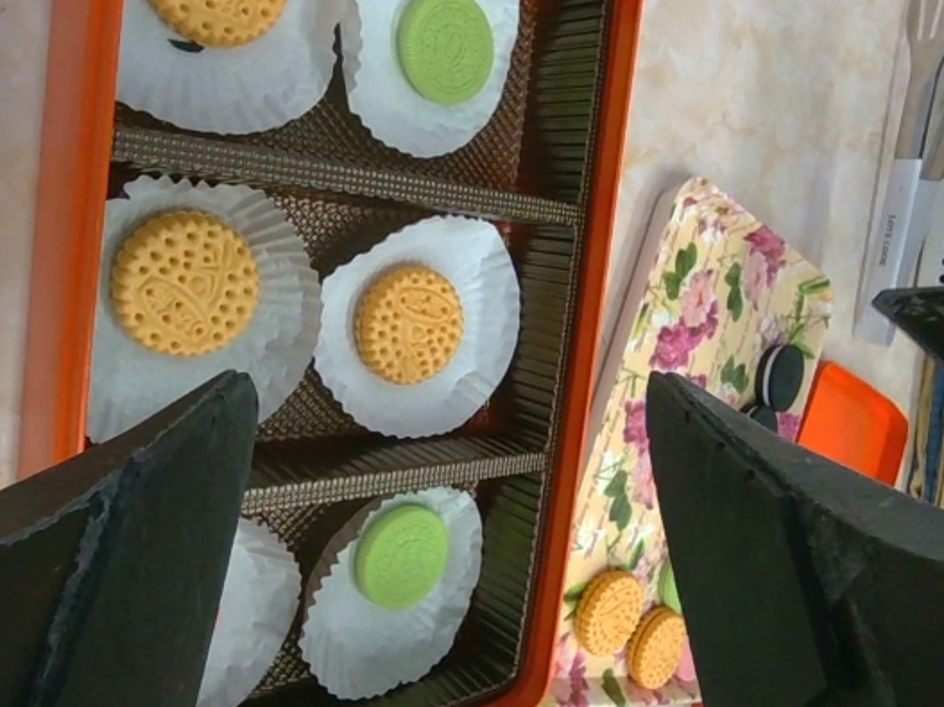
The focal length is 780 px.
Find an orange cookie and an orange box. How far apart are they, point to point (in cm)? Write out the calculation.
Orange cookie: pixel (611, 600), depth ≈ 42.6 cm
Orange box: pixel (68, 229), depth ≈ 19.5 cm
Gap in the image plane ≈ 26.4 cm
Depth gap = 42.6 - 19.5 = 23.1 cm
Distance = √(gap in the image plane² + depth gap²) = √(26.4² + 23.1²) = 35.1 cm
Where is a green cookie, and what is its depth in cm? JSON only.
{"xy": [400, 550], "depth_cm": 32.6}
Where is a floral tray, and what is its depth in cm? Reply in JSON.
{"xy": [733, 296], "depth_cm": 48.3}
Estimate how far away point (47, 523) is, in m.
0.079
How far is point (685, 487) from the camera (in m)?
0.124
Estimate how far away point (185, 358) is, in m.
0.263
